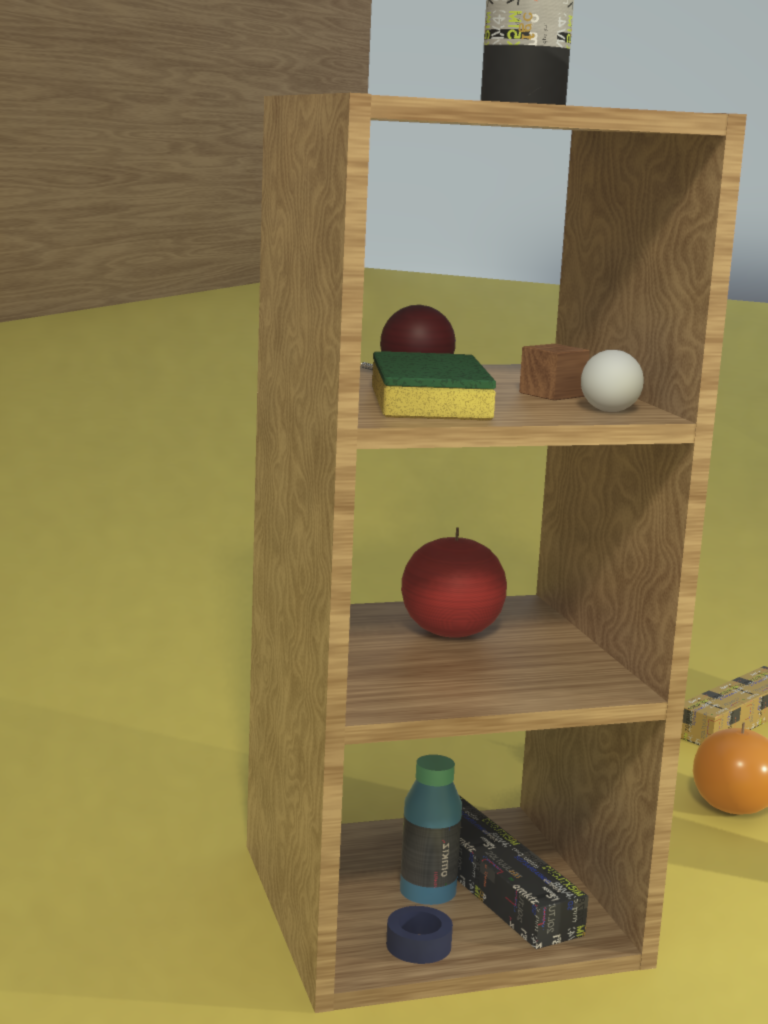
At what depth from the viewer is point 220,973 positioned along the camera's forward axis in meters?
1.05

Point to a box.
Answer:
[518,883]

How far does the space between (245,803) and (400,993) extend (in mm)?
329

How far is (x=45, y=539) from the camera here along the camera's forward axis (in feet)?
6.88

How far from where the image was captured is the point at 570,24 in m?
0.99

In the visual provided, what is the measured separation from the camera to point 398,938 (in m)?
1.05

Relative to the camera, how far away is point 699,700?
151.1 cm

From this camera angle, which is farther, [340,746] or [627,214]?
[627,214]

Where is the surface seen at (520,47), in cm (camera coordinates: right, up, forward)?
(9.2, 31.4, 97.5)

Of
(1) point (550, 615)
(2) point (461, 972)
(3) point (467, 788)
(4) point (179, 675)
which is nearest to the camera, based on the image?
(2) point (461, 972)

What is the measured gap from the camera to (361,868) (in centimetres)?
118.1

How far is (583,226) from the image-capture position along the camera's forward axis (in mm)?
1136

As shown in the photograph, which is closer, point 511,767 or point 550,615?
point 550,615

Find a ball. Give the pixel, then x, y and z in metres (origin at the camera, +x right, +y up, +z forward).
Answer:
(418, 331), at (0.025, 0.132, 1.055)

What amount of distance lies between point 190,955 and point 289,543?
31.7 cm

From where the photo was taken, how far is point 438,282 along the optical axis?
5941 millimetres

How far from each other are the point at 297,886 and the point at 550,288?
506.1 cm

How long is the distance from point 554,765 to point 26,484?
141.7cm

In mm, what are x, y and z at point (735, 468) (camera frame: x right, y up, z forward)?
(675, 84, 2773)
